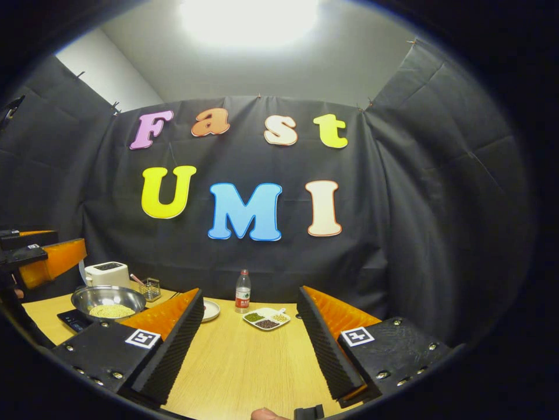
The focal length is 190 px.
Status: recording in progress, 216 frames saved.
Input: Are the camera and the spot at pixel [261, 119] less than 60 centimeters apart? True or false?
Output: False
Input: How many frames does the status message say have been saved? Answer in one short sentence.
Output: The status message says 216 frames have been saved.
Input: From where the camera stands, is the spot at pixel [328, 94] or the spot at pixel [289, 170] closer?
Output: The spot at pixel [289, 170]
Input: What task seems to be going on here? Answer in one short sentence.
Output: Grippers seem to be set up for a food preparation task at a table.
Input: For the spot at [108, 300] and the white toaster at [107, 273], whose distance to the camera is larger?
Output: The white toaster
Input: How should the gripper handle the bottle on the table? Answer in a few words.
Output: Grip it gently and keep it upright.
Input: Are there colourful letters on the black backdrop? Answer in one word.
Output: Yes
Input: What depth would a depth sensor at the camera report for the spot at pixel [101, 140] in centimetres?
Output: 73.7 centimeters
